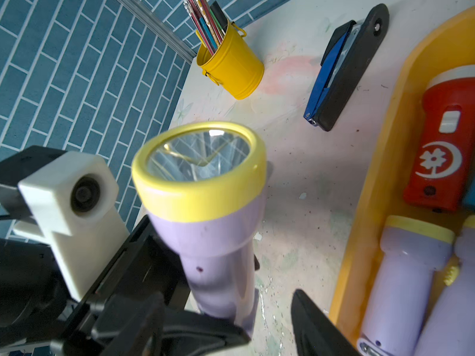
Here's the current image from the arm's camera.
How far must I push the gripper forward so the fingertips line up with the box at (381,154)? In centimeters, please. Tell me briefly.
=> The box at (381,154): 10.9 centimeters.
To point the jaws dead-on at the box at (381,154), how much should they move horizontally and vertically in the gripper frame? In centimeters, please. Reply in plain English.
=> 14.0 centimeters to the right and 3.1 centimeters up to line up with the box at (381,154).
